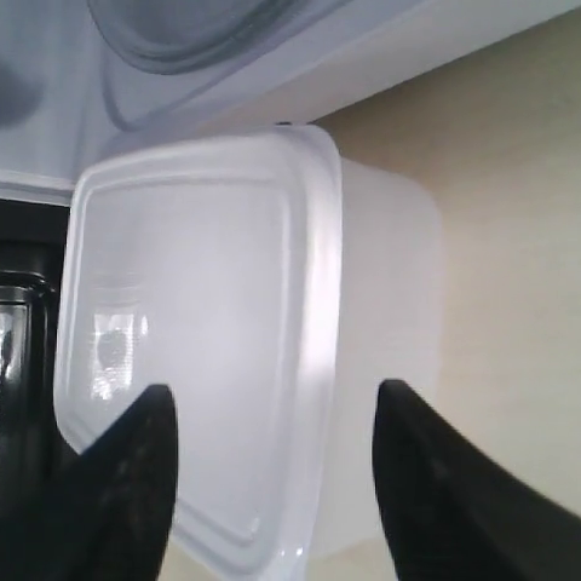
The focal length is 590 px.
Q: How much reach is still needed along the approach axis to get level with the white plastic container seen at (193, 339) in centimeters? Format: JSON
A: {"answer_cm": 7.1}
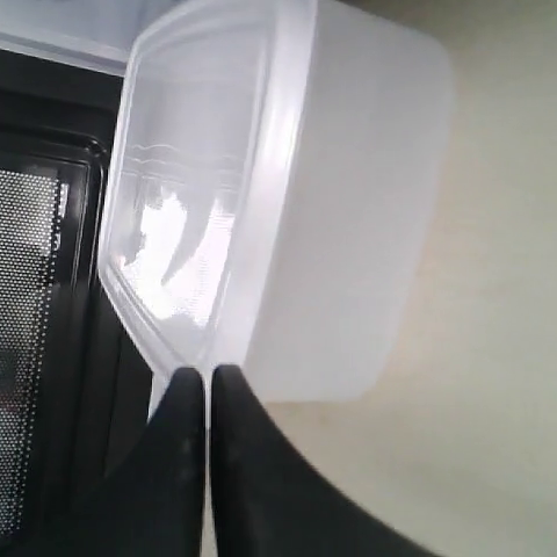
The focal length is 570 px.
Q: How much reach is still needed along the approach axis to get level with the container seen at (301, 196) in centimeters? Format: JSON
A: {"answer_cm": 4.5}
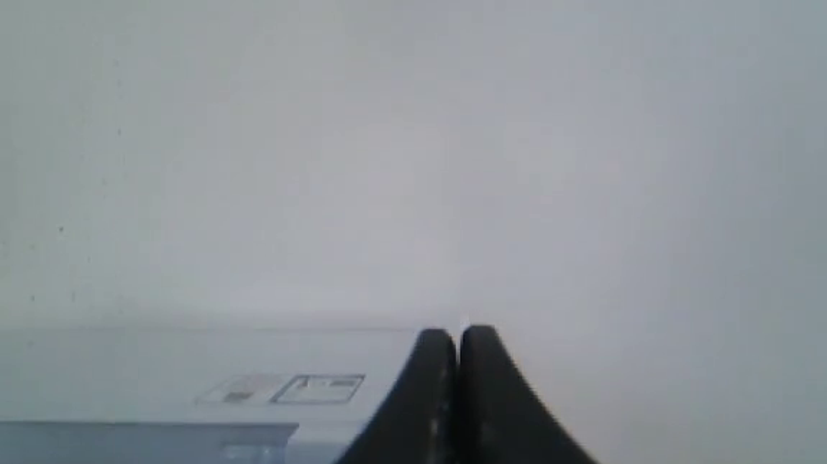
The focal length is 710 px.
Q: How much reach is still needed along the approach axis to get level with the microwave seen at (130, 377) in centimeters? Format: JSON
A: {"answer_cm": 31.2}
